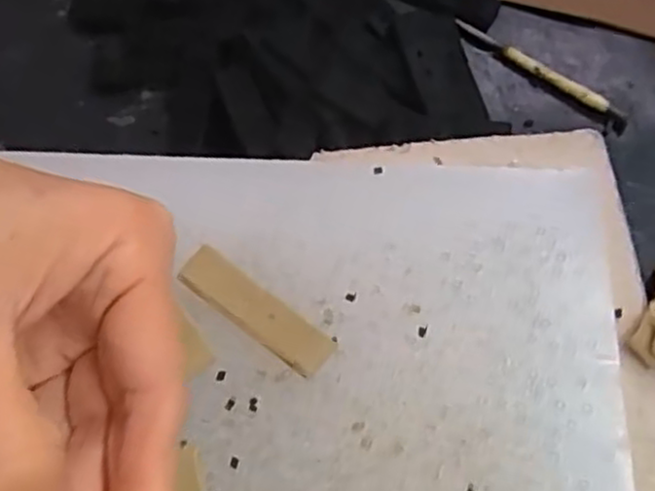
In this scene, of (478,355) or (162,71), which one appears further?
(162,71)

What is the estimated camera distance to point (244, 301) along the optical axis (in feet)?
0.863

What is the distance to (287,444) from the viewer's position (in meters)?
0.251

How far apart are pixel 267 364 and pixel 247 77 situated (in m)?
0.139

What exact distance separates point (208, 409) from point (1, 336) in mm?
116

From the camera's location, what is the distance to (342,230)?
27.8 centimetres

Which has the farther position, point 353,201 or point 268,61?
point 268,61

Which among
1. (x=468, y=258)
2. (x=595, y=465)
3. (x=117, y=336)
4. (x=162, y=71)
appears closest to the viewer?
(x=117, y=336)

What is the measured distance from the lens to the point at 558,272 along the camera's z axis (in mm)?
276

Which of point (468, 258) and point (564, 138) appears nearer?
point (468, 258)

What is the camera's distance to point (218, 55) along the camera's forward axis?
34.2 cm

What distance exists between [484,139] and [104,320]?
198mm

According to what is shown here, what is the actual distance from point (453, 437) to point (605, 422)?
52 millimetres

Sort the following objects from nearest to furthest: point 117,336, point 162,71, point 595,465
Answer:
point 117,336 < point 595,465 < point 162,71

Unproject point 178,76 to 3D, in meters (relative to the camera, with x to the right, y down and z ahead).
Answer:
(-0.069, -0.079, 0.349)

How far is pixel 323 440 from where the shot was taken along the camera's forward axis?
0.820ft

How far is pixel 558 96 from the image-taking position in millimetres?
348

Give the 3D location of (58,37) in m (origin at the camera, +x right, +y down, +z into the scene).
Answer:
(-0.132, -0.102, 0.372)

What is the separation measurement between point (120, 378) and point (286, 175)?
141 mm

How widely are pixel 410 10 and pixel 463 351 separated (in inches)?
7.23

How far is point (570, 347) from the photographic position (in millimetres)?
259

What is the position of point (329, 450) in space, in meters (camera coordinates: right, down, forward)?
(0.001, 0.068, 0.249)

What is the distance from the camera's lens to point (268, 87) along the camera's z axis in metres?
0.330
